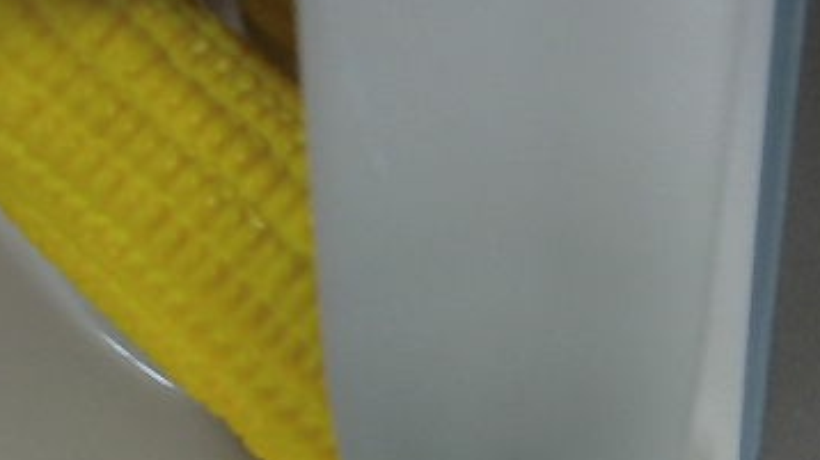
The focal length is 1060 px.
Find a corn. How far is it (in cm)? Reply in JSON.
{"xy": [108, 113], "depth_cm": 14.8}
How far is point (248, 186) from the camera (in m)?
0.147
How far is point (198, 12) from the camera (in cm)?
15.1
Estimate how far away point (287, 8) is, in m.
0.139
